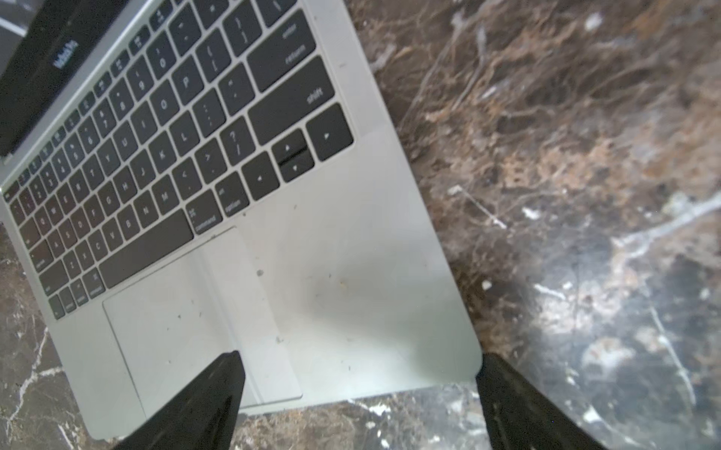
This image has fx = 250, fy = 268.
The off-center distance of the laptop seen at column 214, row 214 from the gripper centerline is seven centimetres to the left.
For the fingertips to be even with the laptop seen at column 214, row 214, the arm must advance five centimetres.
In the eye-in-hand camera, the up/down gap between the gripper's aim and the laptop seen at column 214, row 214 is four centimetres up.
